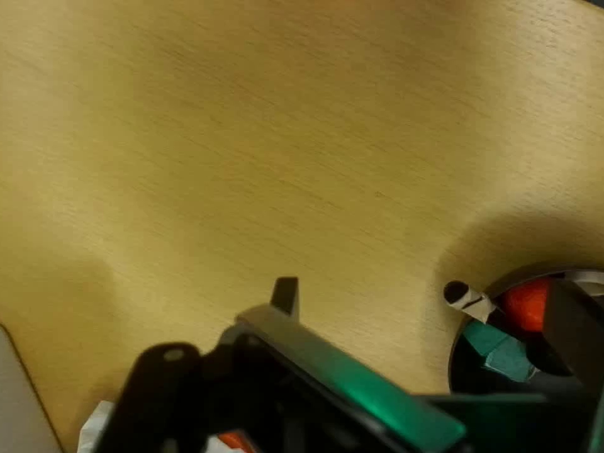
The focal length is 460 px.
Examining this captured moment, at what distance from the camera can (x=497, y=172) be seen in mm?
340

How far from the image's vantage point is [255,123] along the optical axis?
376 mm

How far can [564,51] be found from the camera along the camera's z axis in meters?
0.305

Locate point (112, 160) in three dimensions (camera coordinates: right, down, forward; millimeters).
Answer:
(-165, -58, 420)

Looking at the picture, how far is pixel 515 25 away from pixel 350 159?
0.149 metres

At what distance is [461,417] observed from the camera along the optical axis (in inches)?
3.41

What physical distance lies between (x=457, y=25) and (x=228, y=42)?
171mm

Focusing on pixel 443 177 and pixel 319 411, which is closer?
pixel 319 411

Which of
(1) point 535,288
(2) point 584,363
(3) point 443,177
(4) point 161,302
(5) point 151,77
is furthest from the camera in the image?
(4) point 161,302

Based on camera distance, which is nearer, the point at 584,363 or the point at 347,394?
the point at 347,394

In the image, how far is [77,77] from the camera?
0.402 m

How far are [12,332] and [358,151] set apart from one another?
421 millimetres

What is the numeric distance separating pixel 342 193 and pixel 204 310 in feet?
0.590

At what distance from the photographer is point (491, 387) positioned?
0.389 meters

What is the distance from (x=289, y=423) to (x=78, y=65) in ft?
1.291

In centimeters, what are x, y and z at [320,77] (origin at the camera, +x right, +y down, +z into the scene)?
(1.4, -11.3, 35.1)

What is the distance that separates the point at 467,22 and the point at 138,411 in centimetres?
32.2

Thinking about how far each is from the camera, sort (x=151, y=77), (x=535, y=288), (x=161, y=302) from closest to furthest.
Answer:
(x=535, y=288)
(x=151, y=77)
(x=161, y=302)

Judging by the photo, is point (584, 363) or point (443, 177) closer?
point (584, 363)

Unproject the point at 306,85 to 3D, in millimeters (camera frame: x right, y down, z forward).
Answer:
(4, -109, 356)

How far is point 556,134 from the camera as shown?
321mm

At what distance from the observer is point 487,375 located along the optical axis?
387 millimetres

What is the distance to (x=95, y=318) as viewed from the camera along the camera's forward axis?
483mm
